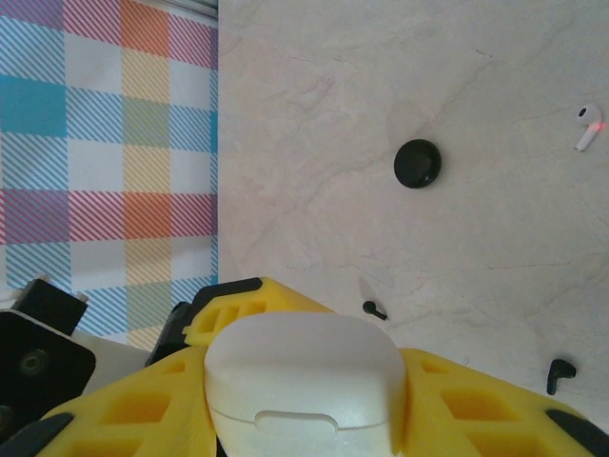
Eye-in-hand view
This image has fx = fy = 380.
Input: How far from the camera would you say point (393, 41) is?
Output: 40.4 centimeters
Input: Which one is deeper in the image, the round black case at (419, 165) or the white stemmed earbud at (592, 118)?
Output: the round black case
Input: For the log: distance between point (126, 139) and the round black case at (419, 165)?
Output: 54.8 centimeters
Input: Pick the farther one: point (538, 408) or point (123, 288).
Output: point (123, 288)
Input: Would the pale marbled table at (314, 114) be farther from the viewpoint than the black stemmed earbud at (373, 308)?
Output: yes
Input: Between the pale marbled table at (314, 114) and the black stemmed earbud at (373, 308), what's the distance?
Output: 26.8 centimeters
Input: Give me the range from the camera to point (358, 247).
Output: 45.4 centimeters
